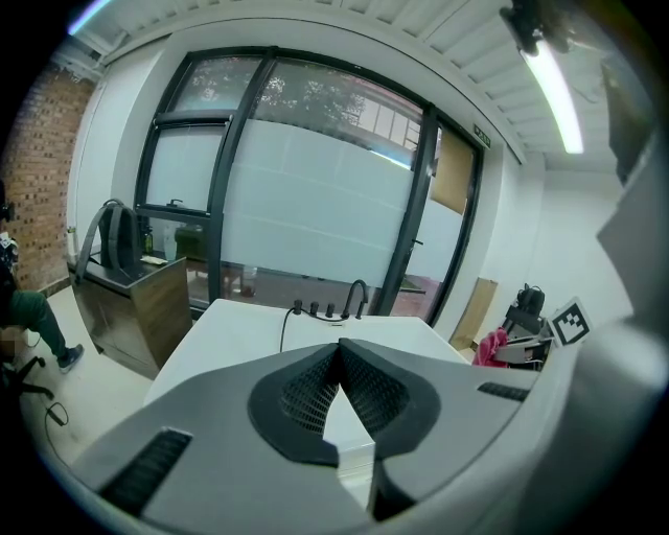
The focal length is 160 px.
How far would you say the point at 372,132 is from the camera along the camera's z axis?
1108mm

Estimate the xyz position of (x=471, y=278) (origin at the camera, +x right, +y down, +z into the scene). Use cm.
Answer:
(176.1, 11.9, 168.1)

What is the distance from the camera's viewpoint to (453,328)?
1783 mm

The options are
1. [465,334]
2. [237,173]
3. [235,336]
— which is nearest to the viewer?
[235,336]

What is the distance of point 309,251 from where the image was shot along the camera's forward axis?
4.274 ft

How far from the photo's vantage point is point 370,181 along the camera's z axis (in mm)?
1247

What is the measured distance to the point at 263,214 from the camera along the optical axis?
3.680 feet

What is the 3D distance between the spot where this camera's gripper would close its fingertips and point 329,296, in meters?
1.38

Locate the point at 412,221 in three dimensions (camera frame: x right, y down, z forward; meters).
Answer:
(0.720, -0.458, 1.375)

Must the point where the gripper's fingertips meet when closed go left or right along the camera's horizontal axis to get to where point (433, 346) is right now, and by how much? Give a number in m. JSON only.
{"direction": "right", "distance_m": 0.609}

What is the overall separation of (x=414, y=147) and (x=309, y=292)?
1734 millimetres

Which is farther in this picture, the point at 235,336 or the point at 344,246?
the point at 344,246

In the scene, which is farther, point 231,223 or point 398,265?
point 398,265

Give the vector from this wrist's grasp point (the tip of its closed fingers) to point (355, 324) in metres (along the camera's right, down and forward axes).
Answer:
(0.114, 0.290, 0.836)

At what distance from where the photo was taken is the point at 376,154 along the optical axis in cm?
118.0

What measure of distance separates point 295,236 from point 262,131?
2.904ft

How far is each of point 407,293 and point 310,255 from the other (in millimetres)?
1109

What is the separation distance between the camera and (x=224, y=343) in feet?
2.32

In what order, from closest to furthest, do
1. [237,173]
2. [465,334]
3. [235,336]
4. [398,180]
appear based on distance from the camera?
[235,336] < [237,173] < [398,180] < [465,334]

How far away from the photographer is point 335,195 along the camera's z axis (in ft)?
4.00

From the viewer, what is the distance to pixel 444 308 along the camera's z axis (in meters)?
1.72

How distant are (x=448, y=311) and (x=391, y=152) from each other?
1.94 m

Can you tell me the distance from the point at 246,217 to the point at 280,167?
46.7 cm

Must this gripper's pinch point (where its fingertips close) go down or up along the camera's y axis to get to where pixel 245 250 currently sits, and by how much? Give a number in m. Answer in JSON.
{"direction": "up", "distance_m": 0.207}

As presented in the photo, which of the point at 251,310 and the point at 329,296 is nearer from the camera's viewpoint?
the point at 251,310

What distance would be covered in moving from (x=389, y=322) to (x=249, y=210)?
1.32 metres

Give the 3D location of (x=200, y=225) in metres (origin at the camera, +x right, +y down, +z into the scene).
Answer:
(-1.029, -0.335, 0.956)
